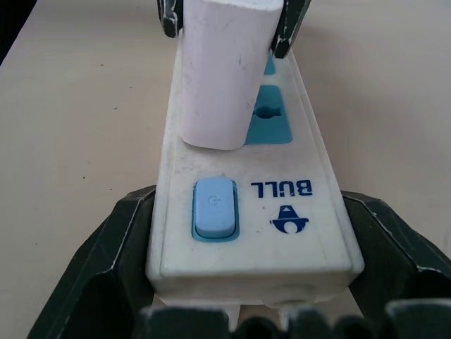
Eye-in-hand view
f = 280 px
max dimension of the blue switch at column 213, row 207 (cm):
1.9
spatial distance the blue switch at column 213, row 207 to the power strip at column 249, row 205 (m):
0.011
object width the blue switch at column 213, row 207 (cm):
1.2
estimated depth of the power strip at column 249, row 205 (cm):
8.1
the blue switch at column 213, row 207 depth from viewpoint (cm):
7.7
